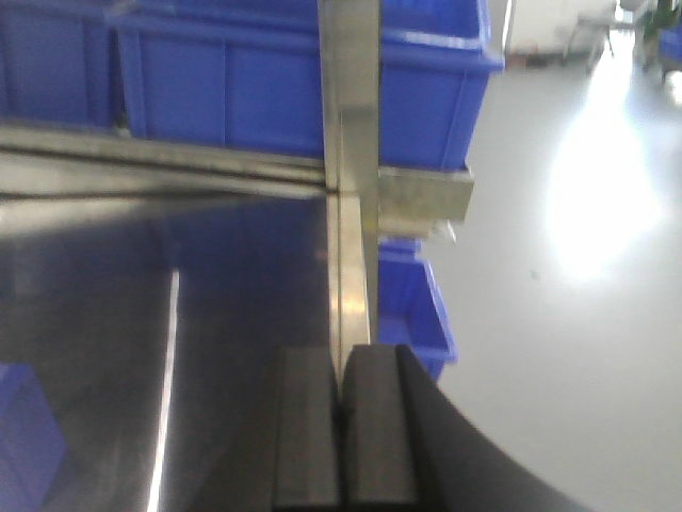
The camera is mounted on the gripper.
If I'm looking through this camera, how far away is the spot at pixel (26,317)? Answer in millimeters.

That's 429 millimeters.

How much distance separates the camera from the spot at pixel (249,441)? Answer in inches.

It's 3.5 inches away.

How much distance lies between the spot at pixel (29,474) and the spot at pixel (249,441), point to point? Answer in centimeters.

Roughly 28.7 centimeters.

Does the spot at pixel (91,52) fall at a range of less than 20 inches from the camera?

No.

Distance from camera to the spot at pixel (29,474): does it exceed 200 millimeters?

Yes.

